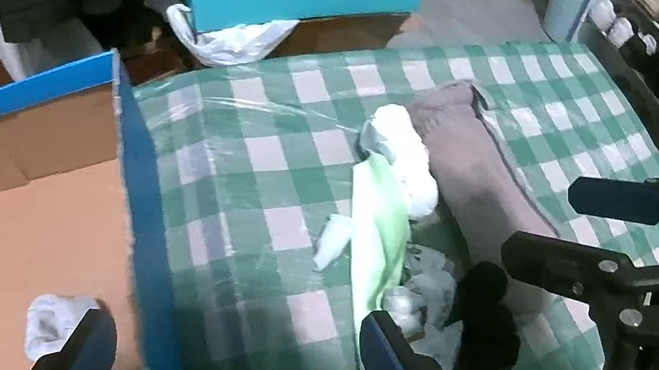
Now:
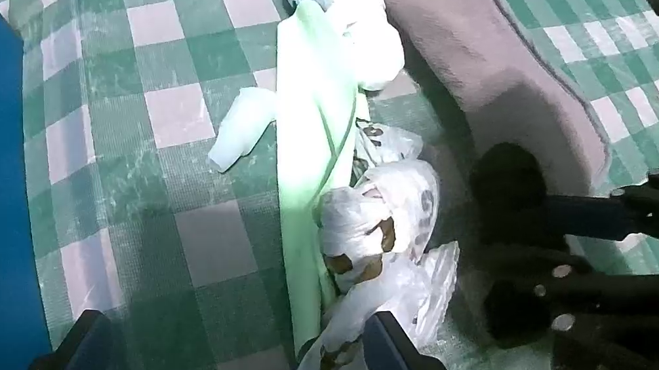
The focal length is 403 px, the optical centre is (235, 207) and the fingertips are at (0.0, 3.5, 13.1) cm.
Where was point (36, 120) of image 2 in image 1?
[176, 214]
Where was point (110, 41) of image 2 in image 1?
[235, 163]
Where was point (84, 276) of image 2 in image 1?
[223, 333]
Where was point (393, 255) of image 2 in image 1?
[427, 327]
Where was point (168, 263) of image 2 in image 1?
[282, 328]
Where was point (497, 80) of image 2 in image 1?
[494, 217]
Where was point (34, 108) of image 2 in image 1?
[173, 204]
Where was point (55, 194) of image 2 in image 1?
[198, 273]
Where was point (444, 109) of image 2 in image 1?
[460, 233]
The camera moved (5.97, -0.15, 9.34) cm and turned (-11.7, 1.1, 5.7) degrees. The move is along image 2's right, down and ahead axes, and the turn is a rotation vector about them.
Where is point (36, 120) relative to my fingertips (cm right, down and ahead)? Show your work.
Same point in image 1: (176, 214)
Lens distortion: too large to triangulate
Depth by eye ≈ 20.4 cm
Right of the camera ≈ -11.3 cm
Down from the camera ≈ -4.9 cm
From the fingertips = (right, down, depth) − fingertips = (-11.3, -4.9, 20.4) − (0.0, 3.5, 13.1) = (-11.3, -8.4, 7.3) cm
Would the fingertips close on that exact spot? no
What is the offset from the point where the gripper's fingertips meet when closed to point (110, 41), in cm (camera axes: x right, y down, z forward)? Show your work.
Same point in image 1: (235, 163)
Lens distortion: too large to triangulate
Depth by eye ≈ 21.1 cm
Right of the camera ≈ -7.3 cm
Down from the camera ≈ -9.6 cm
From the fingertips = (right, down, depth) − fingertips = (-7.3, -9.6, 21.1) − (0.0, 3.5, 13.1) = (-7.3, -13.1, 8.0) cm
Would the fingertips close on that exact spot? no
